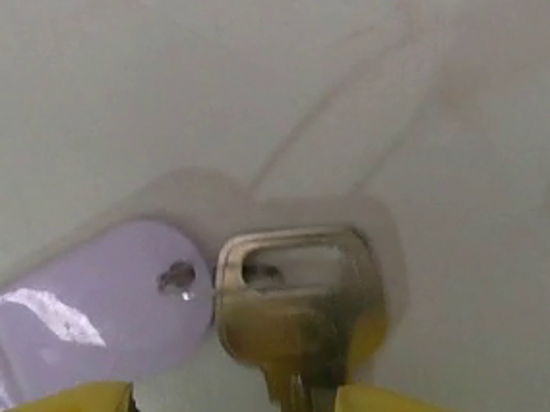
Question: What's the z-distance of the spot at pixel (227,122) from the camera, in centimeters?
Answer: 11.4 cm

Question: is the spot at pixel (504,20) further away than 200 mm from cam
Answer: no

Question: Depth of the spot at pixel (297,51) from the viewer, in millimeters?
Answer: 112 mm

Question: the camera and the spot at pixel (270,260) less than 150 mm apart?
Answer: yes

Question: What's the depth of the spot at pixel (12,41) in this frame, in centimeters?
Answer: 12.1 cm

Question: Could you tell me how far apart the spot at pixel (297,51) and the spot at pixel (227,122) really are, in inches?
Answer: 0.6 in

